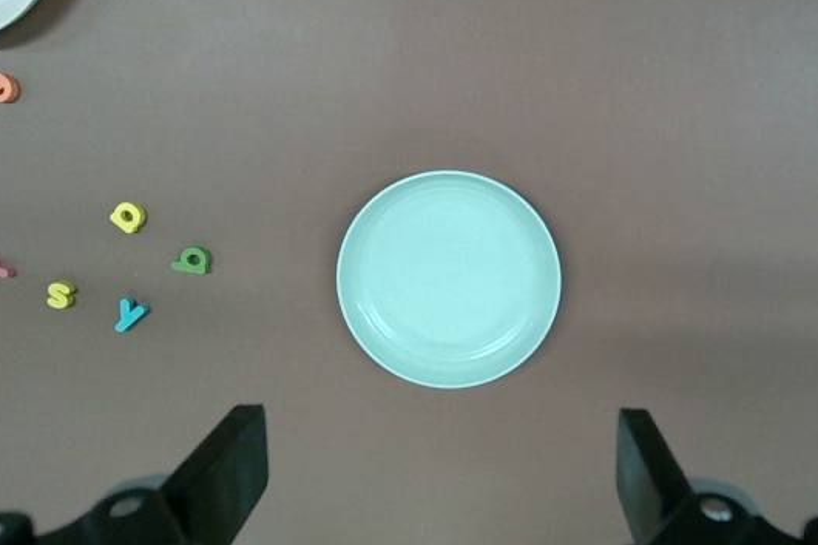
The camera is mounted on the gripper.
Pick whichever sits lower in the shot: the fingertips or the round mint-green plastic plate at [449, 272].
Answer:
the fingertips
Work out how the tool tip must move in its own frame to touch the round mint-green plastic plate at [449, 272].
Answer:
0.020 meters left, 0.047 meters down, 0.383 meters forward
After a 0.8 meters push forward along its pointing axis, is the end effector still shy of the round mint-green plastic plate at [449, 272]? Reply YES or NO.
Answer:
NO
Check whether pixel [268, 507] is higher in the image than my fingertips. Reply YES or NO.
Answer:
NO
